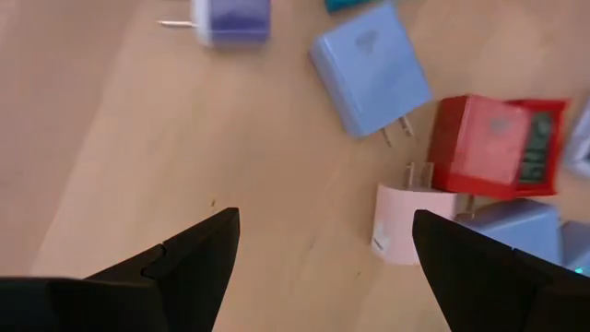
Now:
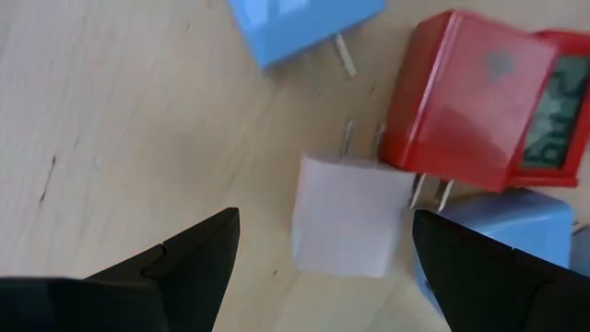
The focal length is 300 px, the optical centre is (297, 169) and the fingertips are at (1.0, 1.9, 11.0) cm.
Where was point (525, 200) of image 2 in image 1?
[524, 206]
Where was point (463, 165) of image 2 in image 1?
[485, 186]
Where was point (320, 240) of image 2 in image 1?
[403, 242]
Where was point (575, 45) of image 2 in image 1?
[542, 106]
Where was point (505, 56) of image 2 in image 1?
[503, 119]
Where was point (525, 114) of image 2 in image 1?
[518, 152]
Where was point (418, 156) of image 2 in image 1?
[456, 182]
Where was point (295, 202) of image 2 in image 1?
[372, 219]
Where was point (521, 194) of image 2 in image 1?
[521, 202]
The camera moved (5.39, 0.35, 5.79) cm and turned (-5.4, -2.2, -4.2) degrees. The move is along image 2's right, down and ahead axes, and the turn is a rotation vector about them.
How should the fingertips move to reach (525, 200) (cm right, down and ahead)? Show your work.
Match in image 1: (524, 206)
Lens distortion: small, but the parallax is too slight for a reliable depth
Depth by eye ≈ 12.8 cm
Right of the camera ≈ 9.9 cm
Down from the camera ≈ 1.3 cm
Offset = (right, down, depth) - fingertips = (9.9, 1.3, 12.8) - (1.0, 1.9, 11.0) = (8.9, -0.6, 1.8) cm
Would closing now pinch that exact spot? no
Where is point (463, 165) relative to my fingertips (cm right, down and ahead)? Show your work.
Match in image 1: (485, 186)
Lens distortion: small
Without the rotation = (485, 186) rotated by (5.4, 2.2, 4.2) degrees = (500, 172)
Parallax in x = 500 - 463 = 37 px
Pixels from centre = 500 - 297 = 203 px
Depth = (focal length * move right - pixels from centre * move ahead) / parallax = (300 * 5.39 - 203 * 5.79) / 37 = (1617 - 1175.37) / 37 = 441.63 / 37 = 11.9 cm
Right of the camera = (x - centre x) * depth / focal length = (463 - 297) * 11.9 / 300 = 6.6 cm
Down from the camera = (y - centre y) * depth / focal length = (165 - 169) * 11.9 / 300 = -0.2 cm
Offset = (right, down, depth) - fingertips = (6.6, -0.2, 11.9) - (1.0, 1.9, 11.0) = (5.6, -2.1, 0.9) cm
Would closing now pinch that exact spot? no
